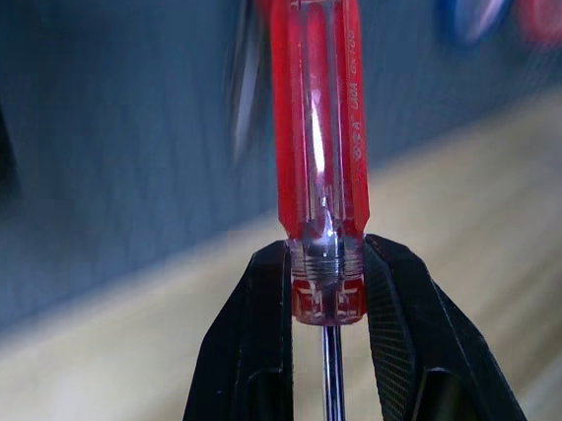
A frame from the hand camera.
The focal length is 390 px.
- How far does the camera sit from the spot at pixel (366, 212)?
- The camera is separated from the spot at pixel (366, 212) by 4.0in.
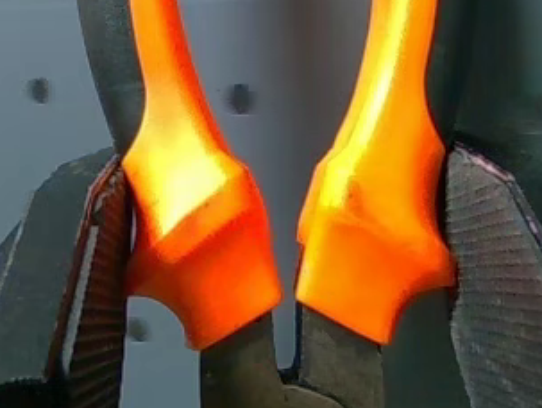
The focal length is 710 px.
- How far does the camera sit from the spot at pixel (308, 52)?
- The camera is separated from the spot at pixel (308, 52) by 4.9in.
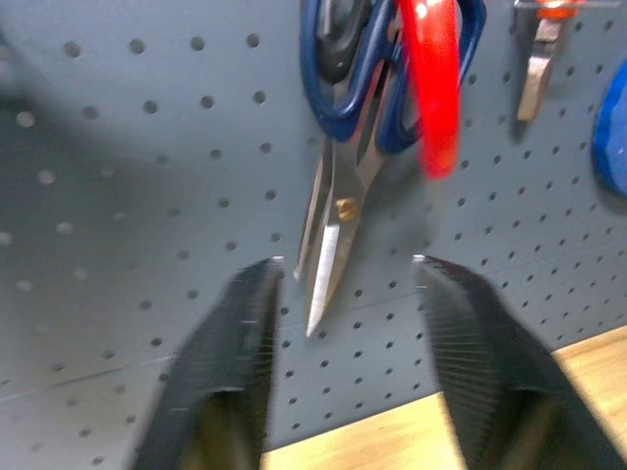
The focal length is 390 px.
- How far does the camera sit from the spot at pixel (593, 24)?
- The camera is separated from the spot at pixel (593, 24) by 9.1in.
